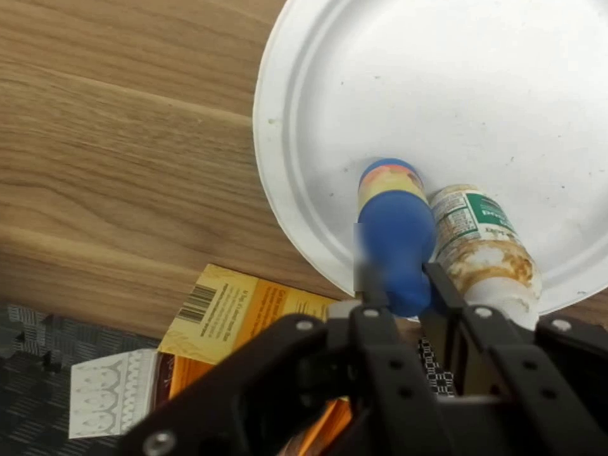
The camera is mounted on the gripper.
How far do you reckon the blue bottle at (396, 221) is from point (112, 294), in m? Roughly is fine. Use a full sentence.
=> The distance of the blue bottle at (396, 221) from point (112, 294) is about 0.22 metres.
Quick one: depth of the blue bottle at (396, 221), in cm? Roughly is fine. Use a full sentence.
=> The blue bottle at (396, 221) appears at a camera distance of 18 centimetres.
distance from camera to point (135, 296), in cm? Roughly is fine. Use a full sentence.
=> The camera sees point (135, 296) at a depth of 32 centimetres.
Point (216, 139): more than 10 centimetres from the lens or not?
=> Yes
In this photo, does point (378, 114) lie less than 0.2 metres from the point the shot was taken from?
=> No
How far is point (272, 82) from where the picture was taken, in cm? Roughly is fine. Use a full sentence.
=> From the viewpoint of this photo, point (272, 82) is 22 centimetres away.
